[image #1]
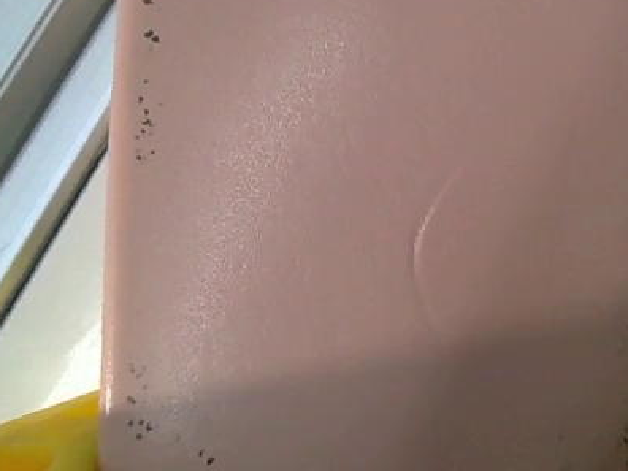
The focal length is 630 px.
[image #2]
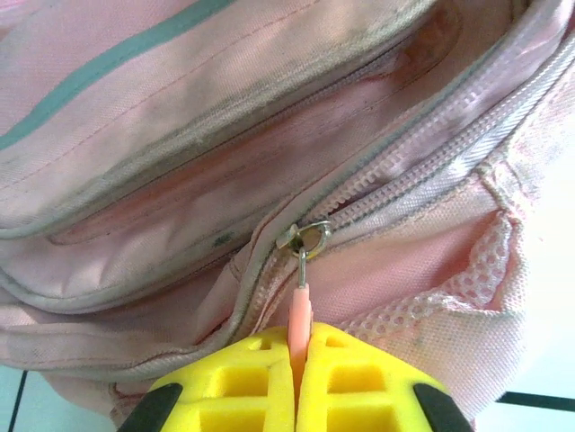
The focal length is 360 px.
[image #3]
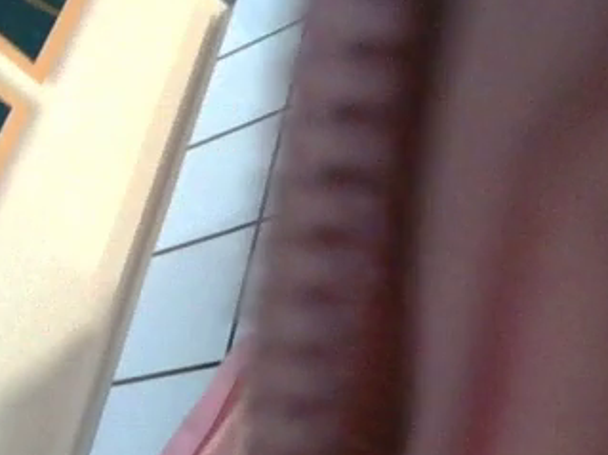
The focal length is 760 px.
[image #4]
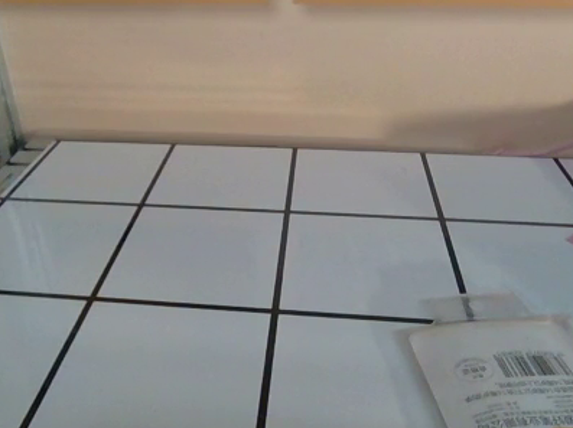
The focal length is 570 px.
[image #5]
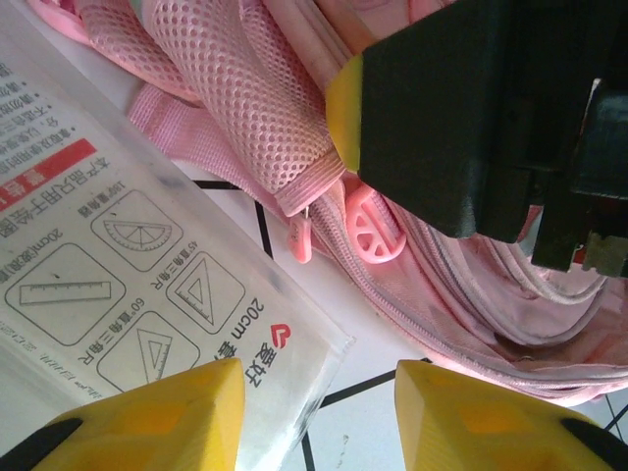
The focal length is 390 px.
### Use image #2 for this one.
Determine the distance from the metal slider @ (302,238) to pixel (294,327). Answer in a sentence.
In the real scene, the metal slider @ (302,238) and pixel (294,327) are separated by 0.022 meters, point to point.

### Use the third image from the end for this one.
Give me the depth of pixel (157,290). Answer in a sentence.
Pixel (157,290) is at a depth of 0.517 meters.

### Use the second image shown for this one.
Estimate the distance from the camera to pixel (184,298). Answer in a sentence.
The range from the camera to pixel (184,298) is 0.121 meters.

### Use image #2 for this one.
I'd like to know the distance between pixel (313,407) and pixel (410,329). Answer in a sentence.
Measured in 3D, the distance from pixel (313,407) to pixel (410,329) is 0.034 meters.

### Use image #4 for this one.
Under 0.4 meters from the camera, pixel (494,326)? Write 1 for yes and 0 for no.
1

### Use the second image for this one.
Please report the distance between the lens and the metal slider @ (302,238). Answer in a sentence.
The estimated depth of the metal slider @ (302,238) from the camera is 0.088 meters.

